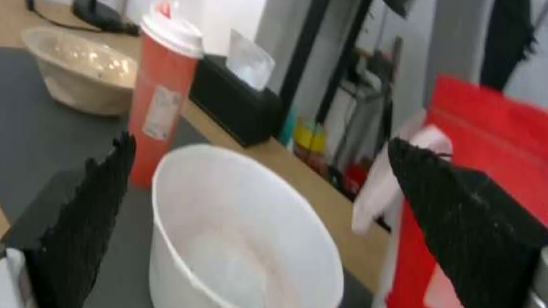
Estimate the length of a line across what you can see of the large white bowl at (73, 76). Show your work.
Actual size ≈ 12.5 cm
Edges: (64, 103), (86, 39)
Apparent size = √((86 - 64)² + (103 - 39)²) = 68 px
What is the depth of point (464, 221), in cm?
9.0
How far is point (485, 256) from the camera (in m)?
0.084
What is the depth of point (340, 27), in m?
1.248
